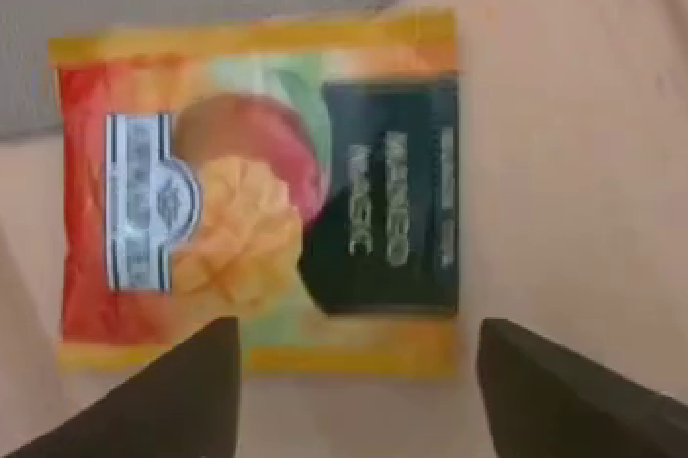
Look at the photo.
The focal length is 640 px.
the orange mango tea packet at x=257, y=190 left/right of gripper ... left
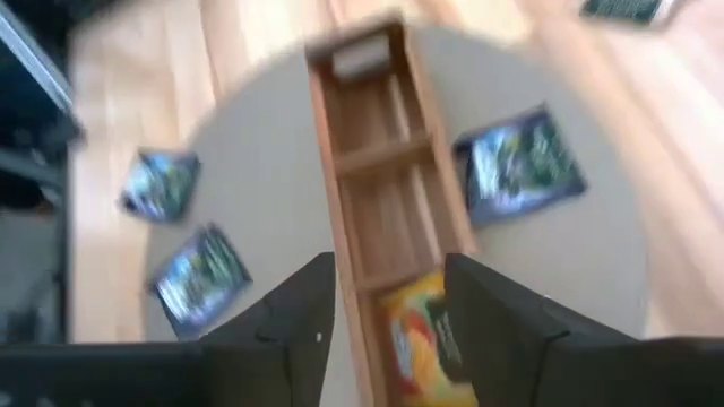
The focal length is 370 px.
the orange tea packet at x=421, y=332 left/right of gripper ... right
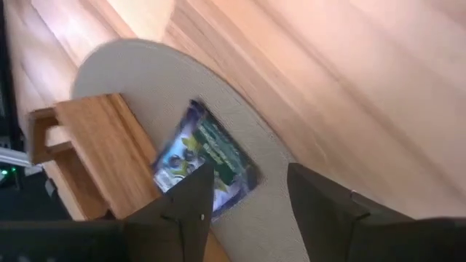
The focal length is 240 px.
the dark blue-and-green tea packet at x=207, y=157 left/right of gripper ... left
